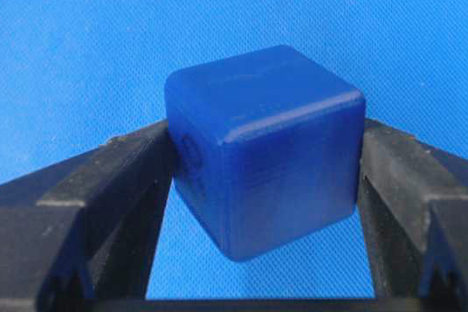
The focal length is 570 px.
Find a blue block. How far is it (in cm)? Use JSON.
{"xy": [264, 149], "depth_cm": 12.3}
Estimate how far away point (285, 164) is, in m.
0.128
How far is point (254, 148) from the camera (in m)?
0.121
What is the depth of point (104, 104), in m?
0.209
